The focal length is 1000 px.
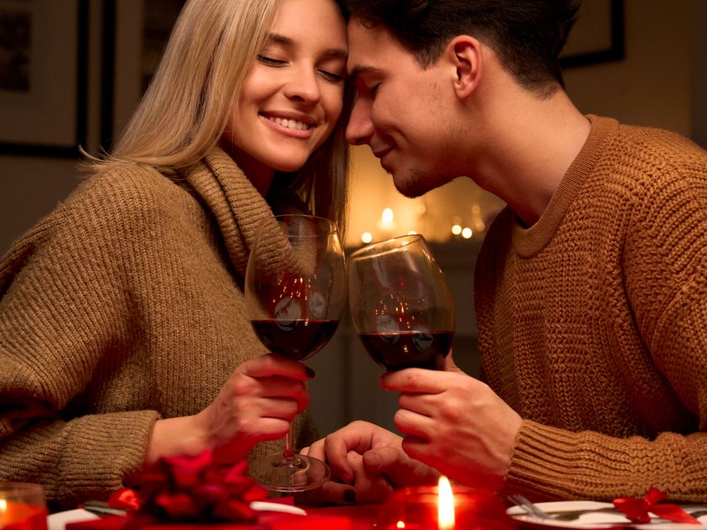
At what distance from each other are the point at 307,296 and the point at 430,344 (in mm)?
139

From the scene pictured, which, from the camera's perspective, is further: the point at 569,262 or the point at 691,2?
the point at 691,2

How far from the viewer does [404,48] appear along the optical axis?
1762 mm

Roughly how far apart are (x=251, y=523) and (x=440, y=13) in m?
1.21

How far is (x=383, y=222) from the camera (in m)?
4.50

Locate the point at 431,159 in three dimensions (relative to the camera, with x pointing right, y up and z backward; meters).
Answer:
(0.14, 0.19, -1.81)

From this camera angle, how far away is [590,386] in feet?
4.84

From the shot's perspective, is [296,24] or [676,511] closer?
[676,511]

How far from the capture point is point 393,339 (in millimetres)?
1029

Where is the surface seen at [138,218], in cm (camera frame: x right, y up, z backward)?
(-34, 7, -159)

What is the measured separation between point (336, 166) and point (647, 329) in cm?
97

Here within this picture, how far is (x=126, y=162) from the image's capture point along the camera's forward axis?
172 centimetres

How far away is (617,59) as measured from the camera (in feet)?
12.5

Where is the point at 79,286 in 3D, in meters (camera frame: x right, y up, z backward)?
(-0.41, -0.03, -1.51)

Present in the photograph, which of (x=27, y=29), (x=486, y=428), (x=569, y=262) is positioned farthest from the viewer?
(x=27, y=29)

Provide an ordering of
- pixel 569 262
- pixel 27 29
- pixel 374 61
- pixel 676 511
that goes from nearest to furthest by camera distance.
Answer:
1. pixel 676 511
2. pixel 569 262
3. pixel 374 61
4. pixel 27 29

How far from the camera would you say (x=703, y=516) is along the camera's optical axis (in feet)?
3.19

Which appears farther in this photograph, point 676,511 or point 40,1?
point 40,1

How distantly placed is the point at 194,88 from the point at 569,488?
41.6 inches

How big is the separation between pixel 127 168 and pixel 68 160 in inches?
94.3

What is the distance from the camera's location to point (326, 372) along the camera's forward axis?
449 cm

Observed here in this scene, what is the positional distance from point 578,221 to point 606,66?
2.58 metres

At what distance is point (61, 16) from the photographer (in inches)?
155
